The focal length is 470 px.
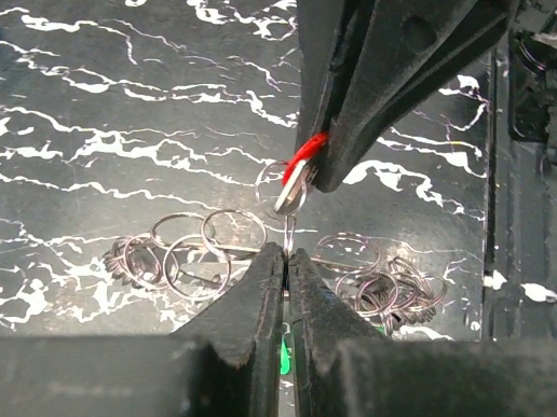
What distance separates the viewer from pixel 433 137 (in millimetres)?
389

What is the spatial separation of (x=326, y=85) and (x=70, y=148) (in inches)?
12.15

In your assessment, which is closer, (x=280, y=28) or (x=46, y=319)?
(x=46, y=319)

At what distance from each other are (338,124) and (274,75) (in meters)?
0.289

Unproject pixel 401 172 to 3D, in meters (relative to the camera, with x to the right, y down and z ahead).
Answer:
(0.100, -0.029, 0.376)

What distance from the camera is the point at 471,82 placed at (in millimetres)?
410

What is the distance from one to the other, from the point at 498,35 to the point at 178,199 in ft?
0.888

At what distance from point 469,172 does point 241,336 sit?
1.134ft

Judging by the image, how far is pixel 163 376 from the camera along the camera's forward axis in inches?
1.29

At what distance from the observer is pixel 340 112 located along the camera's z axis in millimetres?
130

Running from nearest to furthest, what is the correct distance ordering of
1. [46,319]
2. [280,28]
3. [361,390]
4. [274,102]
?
1. [361,390]
2. [46,319]
3. [274,102]
4. [280,28]

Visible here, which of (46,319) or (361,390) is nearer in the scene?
(361,390)

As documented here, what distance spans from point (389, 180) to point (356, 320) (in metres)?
0.299

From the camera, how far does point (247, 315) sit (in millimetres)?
88

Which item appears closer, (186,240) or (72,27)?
(186,240)

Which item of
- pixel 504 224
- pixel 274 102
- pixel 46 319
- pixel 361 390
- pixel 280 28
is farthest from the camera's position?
pixel 280 28

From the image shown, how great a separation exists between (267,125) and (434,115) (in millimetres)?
145

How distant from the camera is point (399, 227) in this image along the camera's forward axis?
359mm

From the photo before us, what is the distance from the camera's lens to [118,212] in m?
0.357

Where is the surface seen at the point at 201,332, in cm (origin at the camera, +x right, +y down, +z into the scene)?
(-1.3, 2.1, 7.9)

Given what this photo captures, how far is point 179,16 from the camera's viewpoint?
428 mm

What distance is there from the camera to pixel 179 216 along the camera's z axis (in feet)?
1.173

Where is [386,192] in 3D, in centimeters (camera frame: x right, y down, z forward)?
(8.7, -1.3, 36.9)
